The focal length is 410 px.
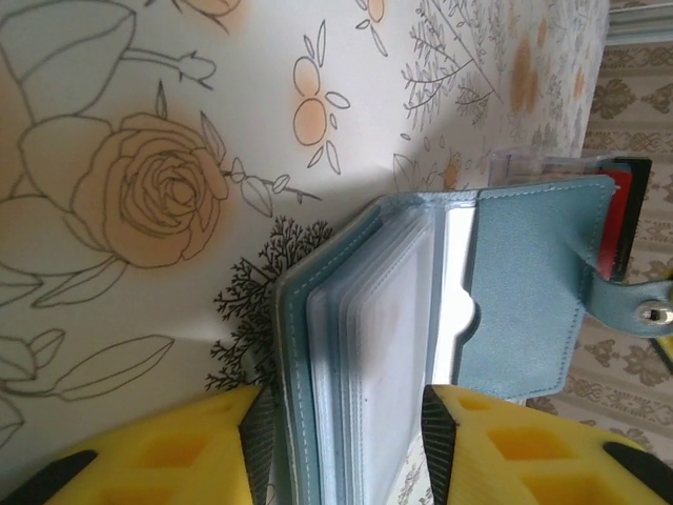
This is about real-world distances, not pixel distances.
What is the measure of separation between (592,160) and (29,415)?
0.29m

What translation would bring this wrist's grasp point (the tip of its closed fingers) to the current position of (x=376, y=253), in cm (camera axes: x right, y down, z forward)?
(0.8, -3.4, 1.0)

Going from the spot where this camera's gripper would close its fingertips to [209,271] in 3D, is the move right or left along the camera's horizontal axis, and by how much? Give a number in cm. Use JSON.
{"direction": "left", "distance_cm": 2.8}

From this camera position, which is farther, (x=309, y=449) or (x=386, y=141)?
(x=386, y=141)

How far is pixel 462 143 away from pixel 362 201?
0.09m

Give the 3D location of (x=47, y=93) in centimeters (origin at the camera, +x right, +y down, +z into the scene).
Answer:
(-3.9, -2.2, 5.5)

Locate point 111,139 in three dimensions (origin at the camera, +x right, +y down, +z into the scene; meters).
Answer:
(-0.035, -0.017, 0.062)

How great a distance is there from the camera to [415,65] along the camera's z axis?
13.9 centimetres

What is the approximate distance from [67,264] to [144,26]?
3.8cm

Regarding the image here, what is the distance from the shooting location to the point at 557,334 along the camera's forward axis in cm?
17.3

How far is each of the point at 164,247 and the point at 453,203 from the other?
0.10 meters

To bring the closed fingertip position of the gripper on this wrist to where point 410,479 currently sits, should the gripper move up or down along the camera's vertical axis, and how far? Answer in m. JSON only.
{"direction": "down", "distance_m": 0.090}

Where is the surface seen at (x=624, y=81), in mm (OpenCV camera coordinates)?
(474, -286, 676)

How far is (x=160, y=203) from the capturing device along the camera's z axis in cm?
7.1

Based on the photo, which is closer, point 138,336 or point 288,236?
point 138,336

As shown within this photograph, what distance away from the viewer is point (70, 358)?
64 millimetres

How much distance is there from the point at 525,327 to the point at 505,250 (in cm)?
3.9

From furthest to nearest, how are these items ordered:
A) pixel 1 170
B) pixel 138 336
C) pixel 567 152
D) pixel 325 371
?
pixel 567 152 → pixel 325 371 → pixel 138 336 → pixel 1 170

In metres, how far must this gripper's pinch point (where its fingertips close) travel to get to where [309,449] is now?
0.02

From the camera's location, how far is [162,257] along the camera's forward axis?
0.07 metres

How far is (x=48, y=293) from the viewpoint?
2.33 inches

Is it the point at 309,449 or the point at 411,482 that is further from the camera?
the point at 411,482

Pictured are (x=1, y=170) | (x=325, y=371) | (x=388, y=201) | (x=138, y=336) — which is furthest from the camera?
(x=388, y=201)

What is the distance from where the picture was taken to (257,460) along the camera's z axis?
0.08 m

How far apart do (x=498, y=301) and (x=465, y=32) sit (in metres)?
0.11

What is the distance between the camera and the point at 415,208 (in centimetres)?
12.7

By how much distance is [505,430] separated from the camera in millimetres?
69
